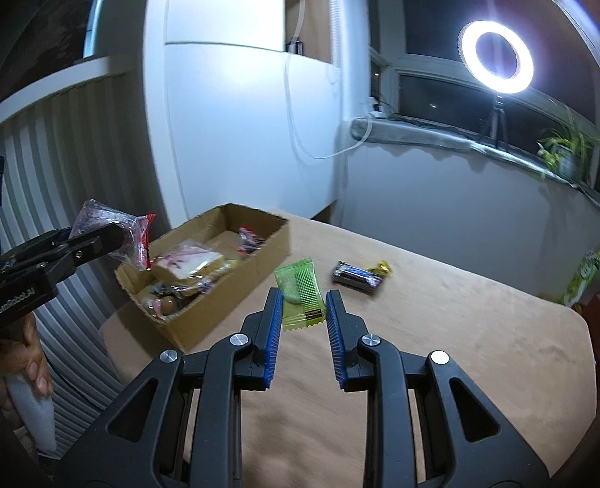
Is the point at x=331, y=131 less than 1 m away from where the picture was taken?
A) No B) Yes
B
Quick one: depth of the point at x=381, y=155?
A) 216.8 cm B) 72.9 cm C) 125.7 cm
B
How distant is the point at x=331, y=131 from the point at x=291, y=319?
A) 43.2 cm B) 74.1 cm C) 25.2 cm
B
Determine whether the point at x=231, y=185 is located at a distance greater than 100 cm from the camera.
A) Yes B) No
B
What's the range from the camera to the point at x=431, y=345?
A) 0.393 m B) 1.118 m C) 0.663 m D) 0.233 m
D
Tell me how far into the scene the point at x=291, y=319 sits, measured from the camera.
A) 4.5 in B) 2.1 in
A
